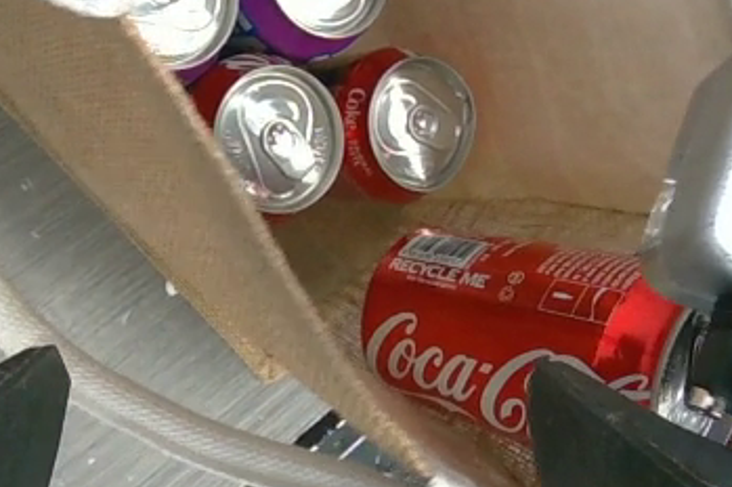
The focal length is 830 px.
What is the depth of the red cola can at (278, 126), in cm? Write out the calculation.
Physical size ≈ 6.0 cm
Edges: (237, 56), (320, 197)
Size in pixels = sqrt((320 - 237)^2 + (197 - 56)^2) = 164 px
Depth = focal length * physical size / size in pixels = 830 * 6.0 / 164 = 30.4 cm
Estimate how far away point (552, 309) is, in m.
0.234
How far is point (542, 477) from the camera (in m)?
0.141
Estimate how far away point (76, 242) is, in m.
0.383
